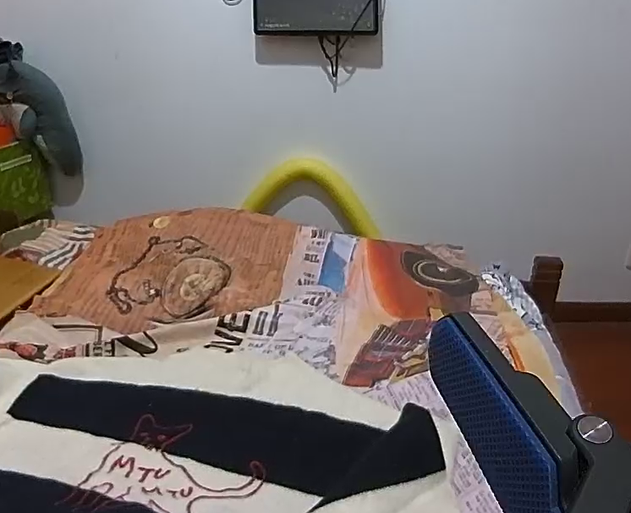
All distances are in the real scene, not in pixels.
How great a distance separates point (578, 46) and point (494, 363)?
172.9cm

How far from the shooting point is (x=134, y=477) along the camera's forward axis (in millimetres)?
403

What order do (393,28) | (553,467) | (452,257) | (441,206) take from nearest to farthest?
(553,467), (452,257), (393,28), (441,206)

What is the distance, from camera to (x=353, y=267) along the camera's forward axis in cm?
93.5

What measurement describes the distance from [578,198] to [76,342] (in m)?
1.599

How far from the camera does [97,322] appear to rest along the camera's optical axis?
765 mm

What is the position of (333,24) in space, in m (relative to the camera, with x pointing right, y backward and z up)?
(0.074, -1.466, 0.688)

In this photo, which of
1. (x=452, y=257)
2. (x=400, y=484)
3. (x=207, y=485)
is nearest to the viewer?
(x=400, y=484)

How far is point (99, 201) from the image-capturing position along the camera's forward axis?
186.1 cm

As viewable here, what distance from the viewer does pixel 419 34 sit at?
59.56 inches

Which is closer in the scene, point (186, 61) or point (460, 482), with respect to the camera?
point (460, 482)

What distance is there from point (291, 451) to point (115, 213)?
63.97 inches

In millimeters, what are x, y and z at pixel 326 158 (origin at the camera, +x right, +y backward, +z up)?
(40, -1699, 317)

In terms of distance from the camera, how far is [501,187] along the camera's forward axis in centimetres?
166.2

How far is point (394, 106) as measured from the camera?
1.609 meters

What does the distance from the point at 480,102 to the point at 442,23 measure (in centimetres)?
27.5

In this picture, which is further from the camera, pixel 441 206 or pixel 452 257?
pixel 441 206

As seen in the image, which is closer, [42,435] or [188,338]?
[42,435]

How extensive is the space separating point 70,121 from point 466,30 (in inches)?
57.02

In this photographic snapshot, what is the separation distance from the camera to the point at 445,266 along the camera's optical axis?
3.028ft

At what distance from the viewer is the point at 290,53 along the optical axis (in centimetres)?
158.6

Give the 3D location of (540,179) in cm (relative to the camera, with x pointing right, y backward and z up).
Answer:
(76.5, -163.6, 22.9)

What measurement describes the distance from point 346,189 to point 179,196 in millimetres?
594
